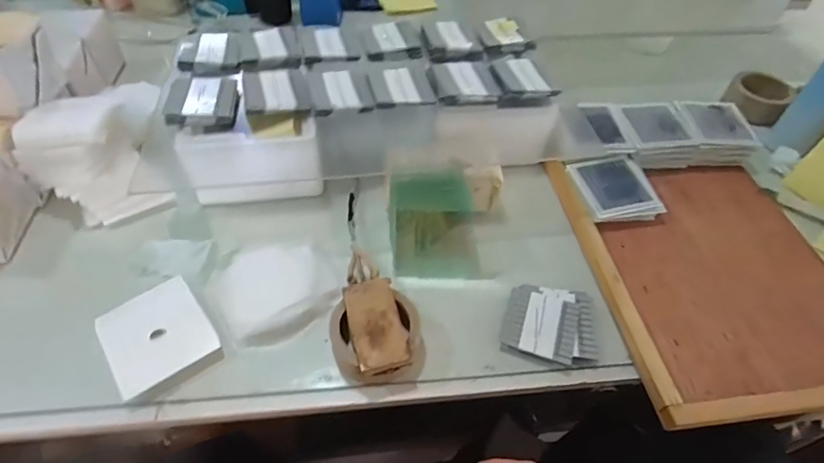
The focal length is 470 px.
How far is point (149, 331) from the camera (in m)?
0.49
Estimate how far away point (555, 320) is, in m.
0.51
